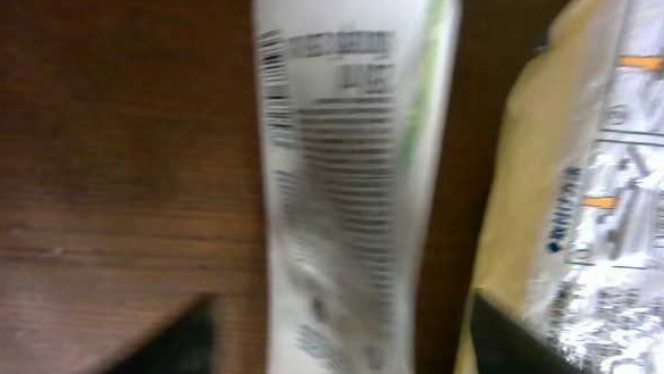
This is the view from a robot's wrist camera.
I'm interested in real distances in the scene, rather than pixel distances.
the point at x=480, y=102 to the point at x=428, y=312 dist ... 0.080 m
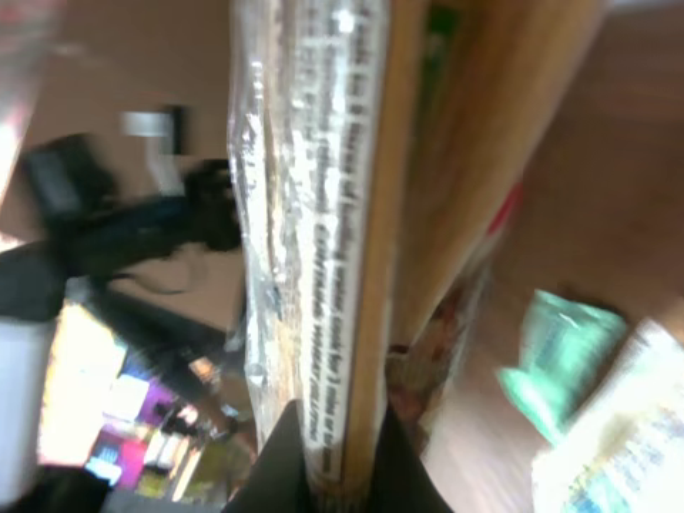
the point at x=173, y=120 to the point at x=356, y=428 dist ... 0.398 m
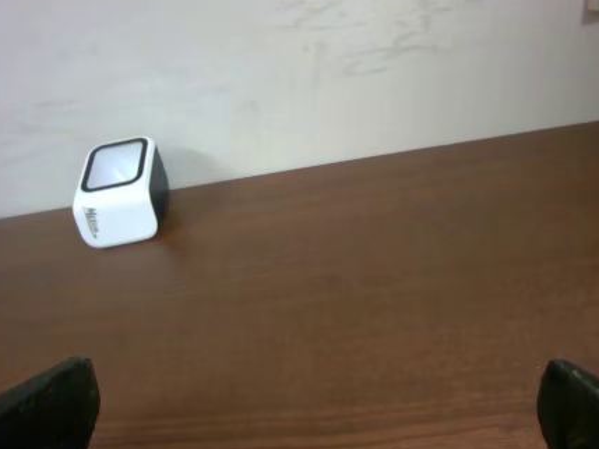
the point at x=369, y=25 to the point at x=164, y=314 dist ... 0.405 m
